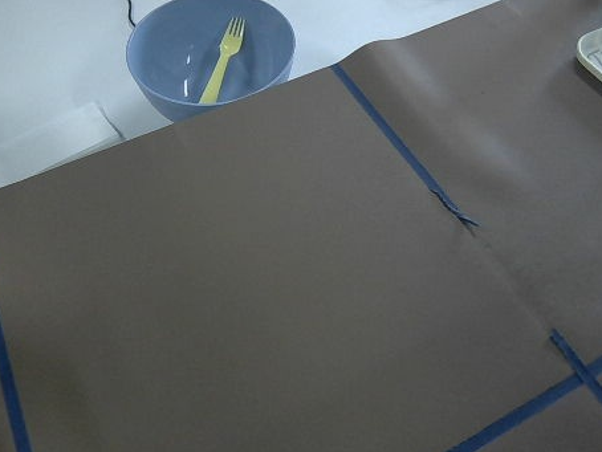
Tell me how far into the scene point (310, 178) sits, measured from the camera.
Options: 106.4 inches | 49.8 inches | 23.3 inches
23.3 inches
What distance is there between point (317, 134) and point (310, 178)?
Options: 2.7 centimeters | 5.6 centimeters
5.6 centimeters
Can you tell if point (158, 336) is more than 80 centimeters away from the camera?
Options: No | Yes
No
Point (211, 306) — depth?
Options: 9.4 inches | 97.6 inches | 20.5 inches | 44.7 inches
20.5 inches
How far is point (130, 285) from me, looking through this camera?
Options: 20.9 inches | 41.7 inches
20.9 inches
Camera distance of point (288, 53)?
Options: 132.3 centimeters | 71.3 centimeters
71.3 centimeters
